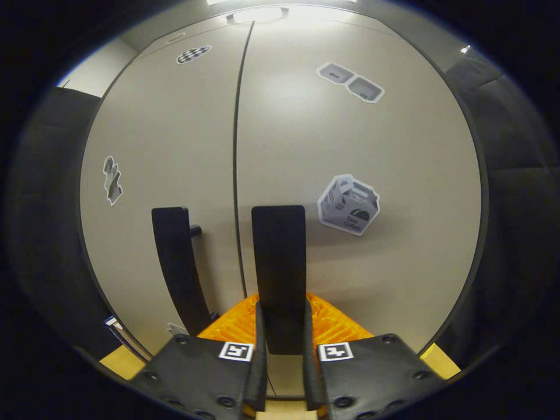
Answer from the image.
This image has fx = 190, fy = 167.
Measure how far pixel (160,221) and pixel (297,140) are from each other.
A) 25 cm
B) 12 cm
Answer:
B)
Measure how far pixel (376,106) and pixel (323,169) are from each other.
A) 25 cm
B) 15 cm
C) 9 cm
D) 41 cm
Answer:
C)
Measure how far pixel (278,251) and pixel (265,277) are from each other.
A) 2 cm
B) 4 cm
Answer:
A)
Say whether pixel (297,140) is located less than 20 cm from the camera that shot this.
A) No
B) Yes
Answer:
B)
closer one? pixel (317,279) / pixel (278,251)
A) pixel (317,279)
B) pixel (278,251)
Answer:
B)
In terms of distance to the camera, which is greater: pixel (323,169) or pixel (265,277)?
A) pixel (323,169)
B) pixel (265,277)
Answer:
A)
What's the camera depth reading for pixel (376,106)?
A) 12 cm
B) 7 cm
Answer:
A)
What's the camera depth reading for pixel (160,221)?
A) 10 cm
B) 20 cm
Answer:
A)
